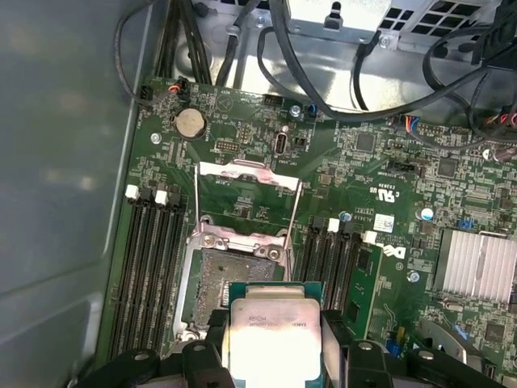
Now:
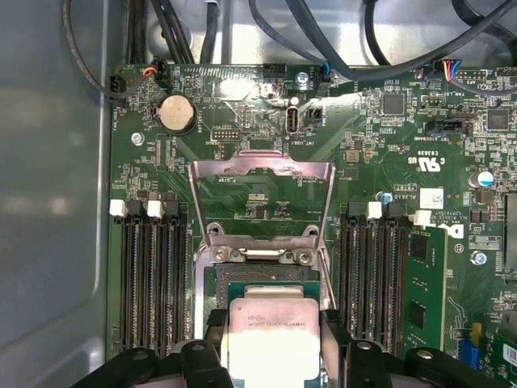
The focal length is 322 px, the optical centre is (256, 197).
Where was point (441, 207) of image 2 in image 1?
[390, 231]
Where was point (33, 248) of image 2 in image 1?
[67, 214]
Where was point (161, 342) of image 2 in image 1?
[150, 304]
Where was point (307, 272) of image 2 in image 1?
[274, 266]
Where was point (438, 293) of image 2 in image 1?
[369, 296]
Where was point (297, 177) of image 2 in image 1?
[279, 189]
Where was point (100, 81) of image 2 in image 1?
[133, 89]
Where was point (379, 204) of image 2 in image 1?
[337, 220]
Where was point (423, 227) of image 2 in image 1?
[368, 244]
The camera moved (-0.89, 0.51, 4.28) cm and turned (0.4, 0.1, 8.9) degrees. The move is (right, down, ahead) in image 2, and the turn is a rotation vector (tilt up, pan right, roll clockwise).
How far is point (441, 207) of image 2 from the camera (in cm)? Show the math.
Match in image 1: (390, 231)
Lens distortion: small
With the camera's turn undone = (390, 231) rotated by (-0.4, -0.1, -8.9) degrees = (393, 212)
Disparity in x = 393 - 441 = -48 px
Pixels from centre = 393 - 256 = 137 px
Depth = (focal length · move right - pixels from centre · move ahead) / disparity = (322 · (-0.89) - 137 · 4.28) / (-48) = (-286.58 - 586.36) / (-48) = -872.94 / (-48) = 18.2 cm
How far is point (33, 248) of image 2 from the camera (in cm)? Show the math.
Match in image 1: (67, 214)
Lens distortion: small
With the camera's turn undone = (67, 214) rotated by (-0.4, -0.1, -8.9) degrees = (71, 245)
Disparity in x = 71 - 33 = 38 px
Pixels from centre = 71 - 256 = -185 px
Depth = (focal length · move right - pixels from centre · move ahead) / disparity = (322 · (-0.89) - (-185) · 4.28) / 38 = (-286.58 - (-791.8)) / 38 = 505.22 / 38 = 13.3 cm
